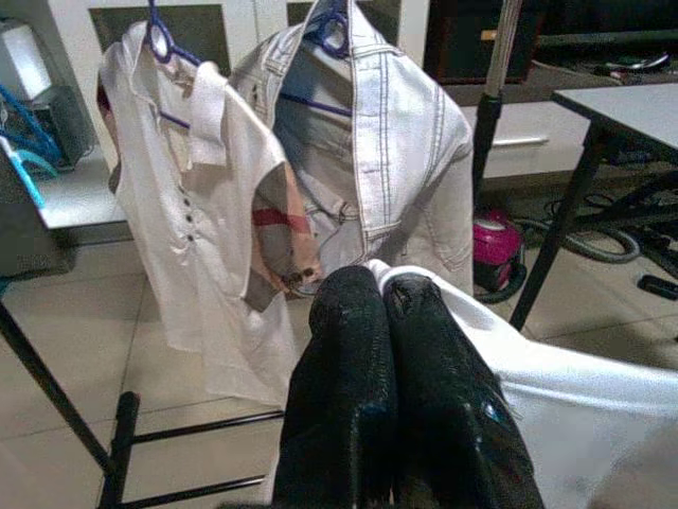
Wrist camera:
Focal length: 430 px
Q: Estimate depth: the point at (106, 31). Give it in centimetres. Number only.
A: 77.7
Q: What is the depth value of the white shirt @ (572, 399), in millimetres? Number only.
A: 97
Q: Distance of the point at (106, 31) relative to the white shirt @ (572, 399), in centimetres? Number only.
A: 93.9
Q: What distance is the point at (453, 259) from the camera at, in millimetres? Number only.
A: 564
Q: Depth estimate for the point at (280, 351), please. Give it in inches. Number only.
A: 24.7
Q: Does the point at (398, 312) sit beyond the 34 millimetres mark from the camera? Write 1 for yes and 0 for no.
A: 1
